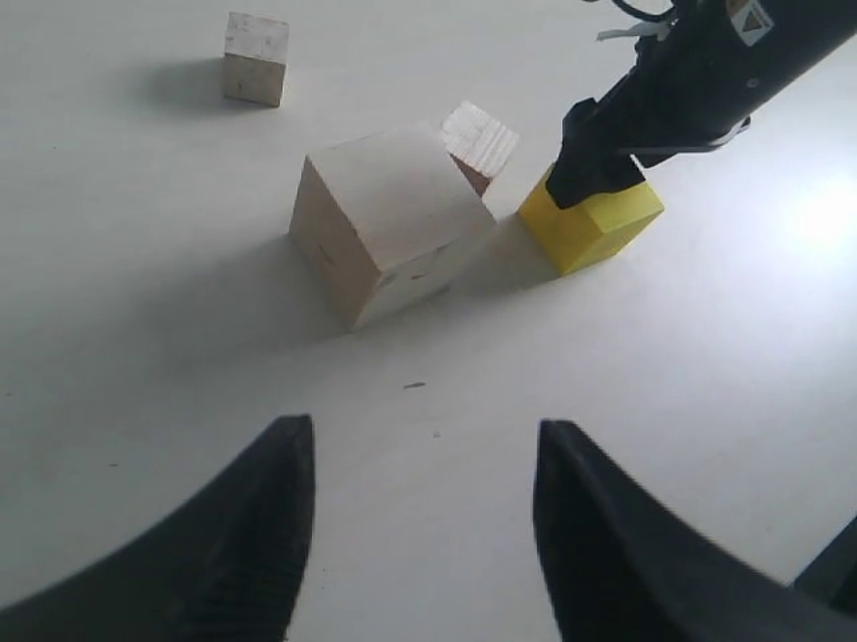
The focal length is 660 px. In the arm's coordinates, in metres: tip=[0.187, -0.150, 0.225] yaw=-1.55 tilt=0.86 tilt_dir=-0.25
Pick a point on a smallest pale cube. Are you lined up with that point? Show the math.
Smallest pale cube: pixel (257, 40)
Where the gripper would land if it went straight down: (284, 561)
Gap right in the image: about -0.050 m
Gap up in the image: about 0.311 m
Image right, in the arm's axes = (cos(yaw), sin(yaw)) = (cos(-1.55), sin(-1.55)) = (0.021, -1.000)
Image up, in the arm's axes = (-sin(yaw), cos(yaw)) = (1.000, 0.021)
Move = gap right * image right + gap up * image up = -0.050 * (0.021, -1.000) + 0.311 * (1.000, 0.021) = (0.310, 0.057) m
Goal = tip + move = (0.187, -0.150) + (0.310, 0.057) = (0.497, -0.093) m
Length of the move = sqrt(0.310^2 + 0.057^2) = 0.315 m
Lined up (within 0.02 m)? 0.315 >= 0.02, so no
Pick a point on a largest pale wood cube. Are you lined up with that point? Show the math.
Largest pale wood cube: pixel (388, 220)
Where the gripper would land if it went straight down: (284, 561)
Gap right in the image: about 0.030 m
Gap up in the image: about 0.161 m
Image right, in the arm's axes = (cos(yaw), sin(yaw)) = (cos(-1.55), sin(-1.55)) = (0.021, -1.000)
Image up, in the arm's axes = (-sin(yaw), cos(yaw)) = (1.000, 0.021)
Move = gap right * image right + gap up * image up = 0.030 * (0.021, -1.000) + 0.161 * (1.000, 0.021) = (0.162, -0.027) m
Goal = tip + move = (0.187, -0.150) + (0.162, -0.027) = (0.349, -0.177) m
Length of the move = sqrt(0.162^2 + (-0.027)^2) = 0.164 m
Lined up (within 0.02 m)? 0.164 >= 0.02, so no
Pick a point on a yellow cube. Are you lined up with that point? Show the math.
Yellow cube: pixel (581, 234)
Where the gripper would land if it went straight down: (284, 561)
Gap right in the image: about 0.169 m
Gap up in the image: about 0.200 m
Image right, in the arm's axes = (cos(yaw), sin(yaw)) = (cos(-1.55), sin(-1.55)) = (0.021, -1.000)
Image up, in the arm's axes = (-sin(yaw), cos(yaw)) = (1.000, 0.021)
Move = gap right * image right + gap up * image up = 0.169 * (0.021, -1.000) + 0.200 * (1.000, 0.021) = (0.204, -0.165) m
Goal = tip + move = (0.187, -0.150) + (0.204, -0.165) = (0.391, -0.315) m
Length of the move = sqrt(0.204^2 + (-0.165)^2) = 0.262 m
Lined up (within 0.02 m)? 0.262 >= 0.02, so no
